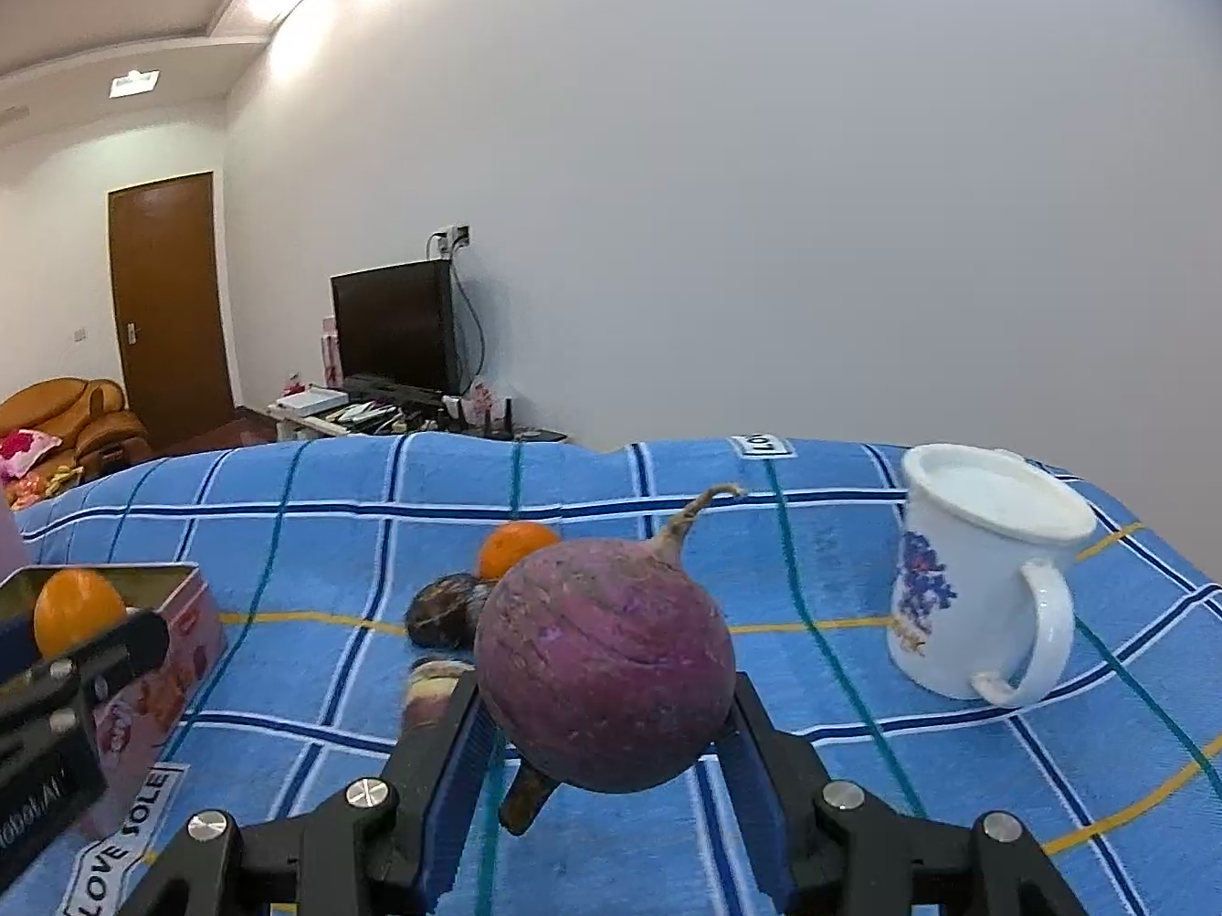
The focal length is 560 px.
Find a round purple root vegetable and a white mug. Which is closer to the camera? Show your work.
Round purple root vegetable: pixel (605, 659), depth ≈ 8.8 cm
White mug: pixel (992, 540), depth ≈ 18.2 cm
Depths: 8.8 < 18.2
Answer: round purple root vegetable
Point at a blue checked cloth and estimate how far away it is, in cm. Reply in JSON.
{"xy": [692, 910], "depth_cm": 14.5}
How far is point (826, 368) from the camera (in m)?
1.091
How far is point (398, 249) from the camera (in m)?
1.829
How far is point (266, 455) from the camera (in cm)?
34.5
